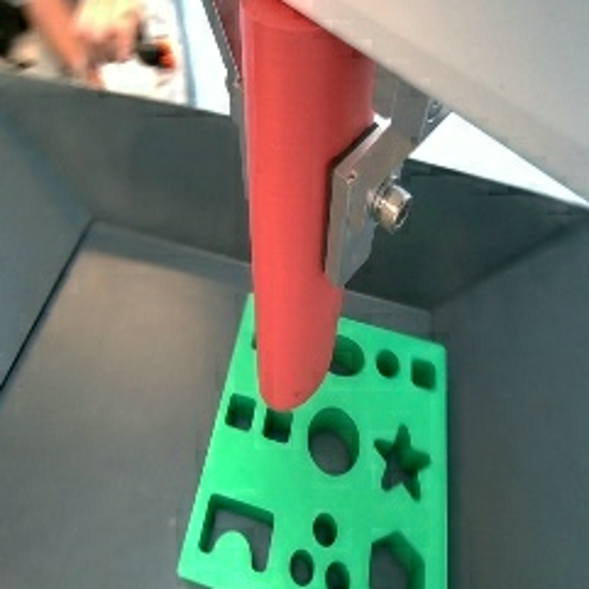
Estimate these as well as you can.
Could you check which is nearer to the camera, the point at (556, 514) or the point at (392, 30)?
the point at (392, 30)
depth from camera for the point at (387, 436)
15.2 inches
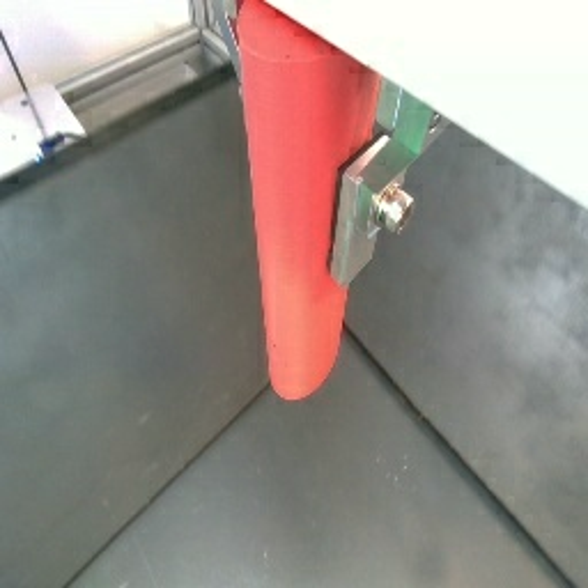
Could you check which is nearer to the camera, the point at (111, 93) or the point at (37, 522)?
the point at (37, 522)
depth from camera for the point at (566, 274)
11.7 inches
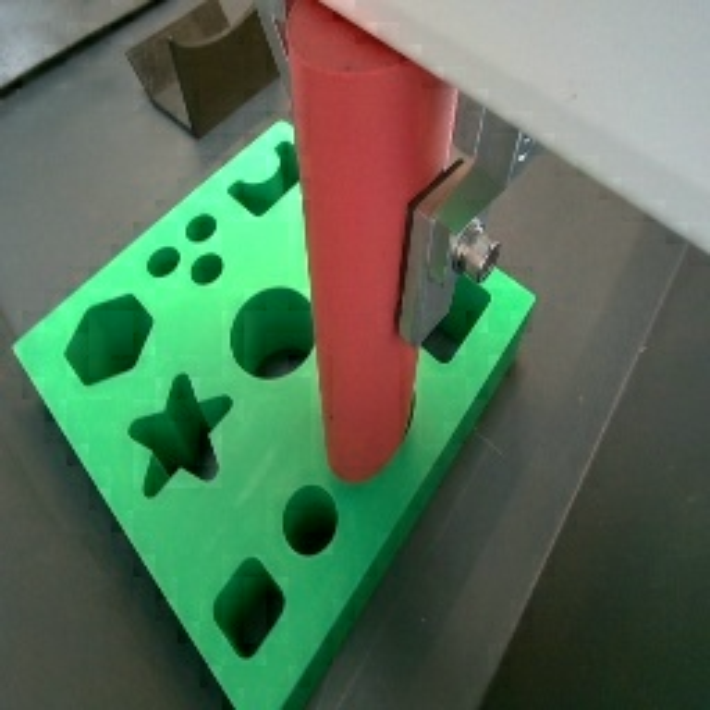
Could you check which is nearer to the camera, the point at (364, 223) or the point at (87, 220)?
the point at (364, 223)
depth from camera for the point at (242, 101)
18.0 inches
